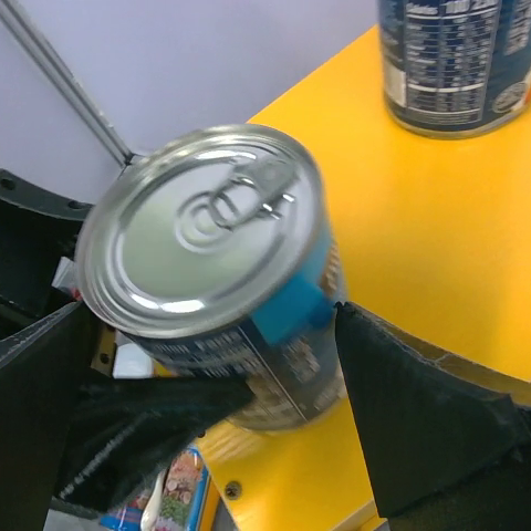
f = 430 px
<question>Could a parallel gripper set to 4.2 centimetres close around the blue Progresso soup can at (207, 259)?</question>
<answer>No.</answer>
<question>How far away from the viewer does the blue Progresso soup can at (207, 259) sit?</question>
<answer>Roughly 12.7 centimetres.</answer>
